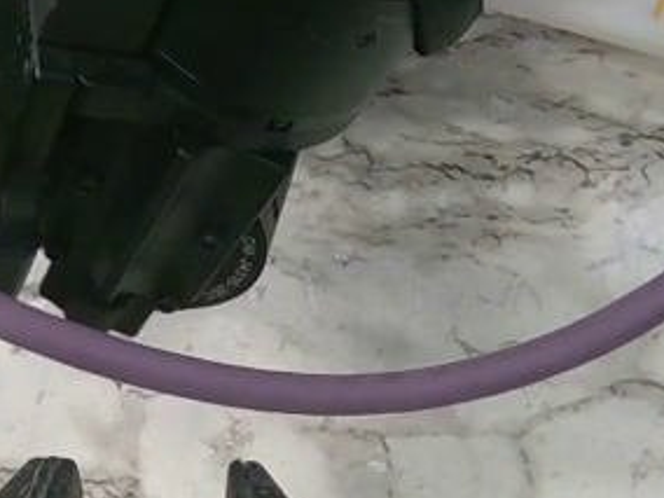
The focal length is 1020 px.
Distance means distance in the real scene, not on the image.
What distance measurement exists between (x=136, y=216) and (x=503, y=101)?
0.187m

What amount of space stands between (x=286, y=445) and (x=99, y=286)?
0.141 meters

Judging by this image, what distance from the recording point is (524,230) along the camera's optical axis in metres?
0.329

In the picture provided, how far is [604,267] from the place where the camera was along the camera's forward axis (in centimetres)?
31.5

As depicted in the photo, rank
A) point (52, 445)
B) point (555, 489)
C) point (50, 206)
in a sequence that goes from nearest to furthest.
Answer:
point (50, 206) < point (555, 489) < point (52, 445)

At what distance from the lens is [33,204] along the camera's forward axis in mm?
178

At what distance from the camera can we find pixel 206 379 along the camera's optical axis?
0.163m

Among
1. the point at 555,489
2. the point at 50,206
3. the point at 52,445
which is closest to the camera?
the point at 50,206

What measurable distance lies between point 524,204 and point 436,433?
77 millimetres

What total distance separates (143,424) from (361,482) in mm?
84

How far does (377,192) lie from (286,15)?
19.9cm

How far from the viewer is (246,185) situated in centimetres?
19.1

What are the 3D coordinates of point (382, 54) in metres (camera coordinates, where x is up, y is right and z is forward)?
(0.031, 0.007, 0.169)

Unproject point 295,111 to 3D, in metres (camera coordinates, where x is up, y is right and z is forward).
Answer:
(0.023, -0.007, 0.174)

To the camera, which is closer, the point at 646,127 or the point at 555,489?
the point at 555,489

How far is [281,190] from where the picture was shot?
20.5cm

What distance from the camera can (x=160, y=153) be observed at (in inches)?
7.07

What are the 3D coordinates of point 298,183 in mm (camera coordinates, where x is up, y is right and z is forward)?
(23, -13, 366)

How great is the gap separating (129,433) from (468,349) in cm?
12.3

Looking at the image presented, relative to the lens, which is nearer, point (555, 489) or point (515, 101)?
point (555, 489)

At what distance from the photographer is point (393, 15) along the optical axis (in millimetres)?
161

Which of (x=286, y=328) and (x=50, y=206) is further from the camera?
(x=286, y=328)

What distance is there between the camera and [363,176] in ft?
1.173
